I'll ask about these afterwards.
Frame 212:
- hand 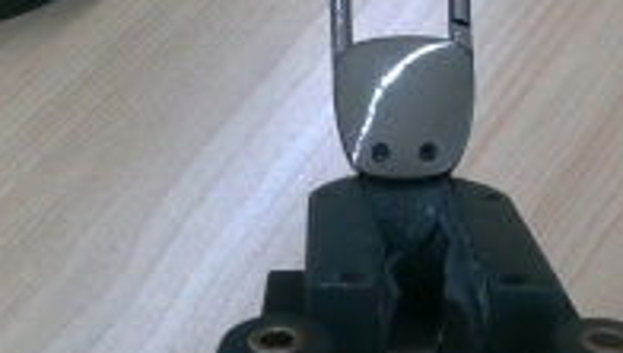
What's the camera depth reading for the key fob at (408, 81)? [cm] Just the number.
12

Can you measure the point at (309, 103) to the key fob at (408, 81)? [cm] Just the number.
12

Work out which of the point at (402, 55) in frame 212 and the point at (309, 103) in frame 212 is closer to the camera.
point at (402, 55) in frame 212

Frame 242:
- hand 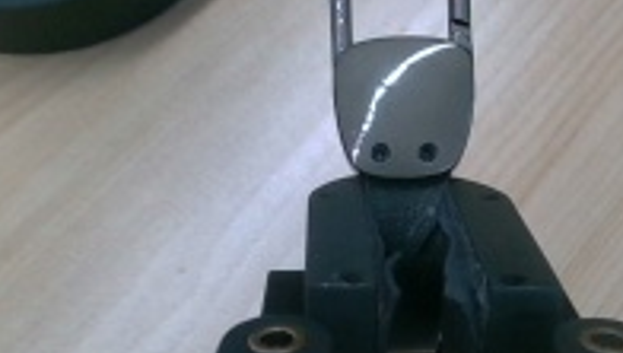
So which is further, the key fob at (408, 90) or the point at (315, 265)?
key fob at (408, 90)

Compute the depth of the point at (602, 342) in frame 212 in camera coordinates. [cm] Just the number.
7

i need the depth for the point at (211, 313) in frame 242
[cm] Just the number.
23

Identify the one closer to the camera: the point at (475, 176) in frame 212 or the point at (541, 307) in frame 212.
point at (541, 307) in frame 212

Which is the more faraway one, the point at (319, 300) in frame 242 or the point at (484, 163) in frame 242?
point at (484, 163) in frame 242

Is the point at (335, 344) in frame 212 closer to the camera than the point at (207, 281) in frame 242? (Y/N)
Y

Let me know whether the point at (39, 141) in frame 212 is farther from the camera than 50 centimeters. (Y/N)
N

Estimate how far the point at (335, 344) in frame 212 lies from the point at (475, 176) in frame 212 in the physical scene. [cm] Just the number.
15

